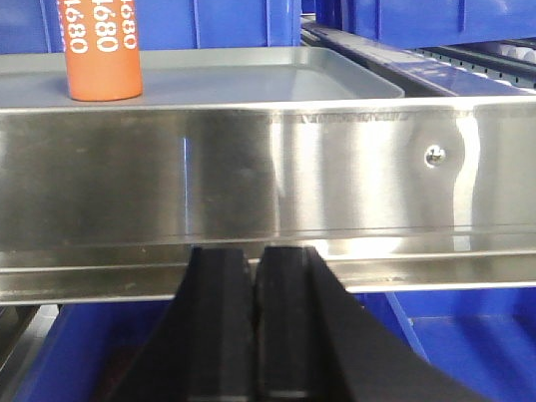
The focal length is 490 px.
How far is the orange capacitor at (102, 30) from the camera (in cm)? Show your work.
Physical span ≈ 4.5 cm
Endpoints: (62, 35), (136, 26)
Span in pixels = √((136 − 62)² + (35 − 26)²) = 75 px
Distance = focal length × physical span ÷ span in pixels = 490 × 4.5 ÷ 75 = 29.4 cm
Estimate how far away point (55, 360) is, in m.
0.669
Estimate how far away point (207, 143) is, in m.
0.217
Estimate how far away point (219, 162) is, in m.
0.221
